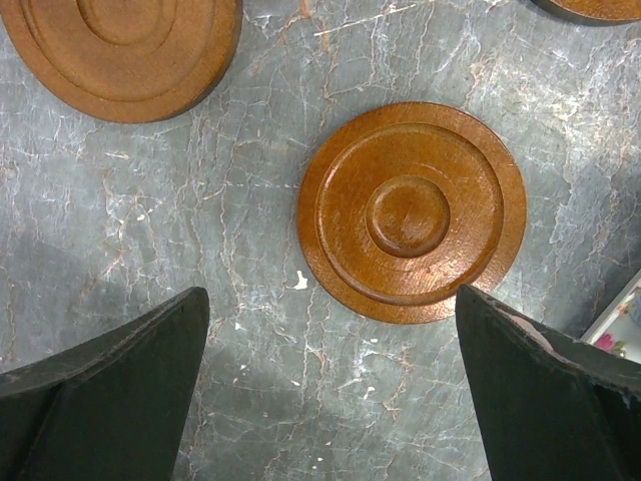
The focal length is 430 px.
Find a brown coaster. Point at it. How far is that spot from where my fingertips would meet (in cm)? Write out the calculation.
Where the fingertips would meet: at (329, 296), depth ≈ 14.9 cm
Brown coaster: at (412, 212), depth ≈ 21.2 cm
Forward = object depth - fingertip depth = 21.2 - 14.9 = 6.3 cm
Right of the fingertips ≈ 3.9 cm
Down from the fingertips ≈ -3.3 cm
Total distance = √(forward² + right² + down²) = √(6.3² + 3.9² + (-3.3)²) = 8.1 cm
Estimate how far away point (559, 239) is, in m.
0.22
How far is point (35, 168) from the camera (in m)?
0.23
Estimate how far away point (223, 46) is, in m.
0.19
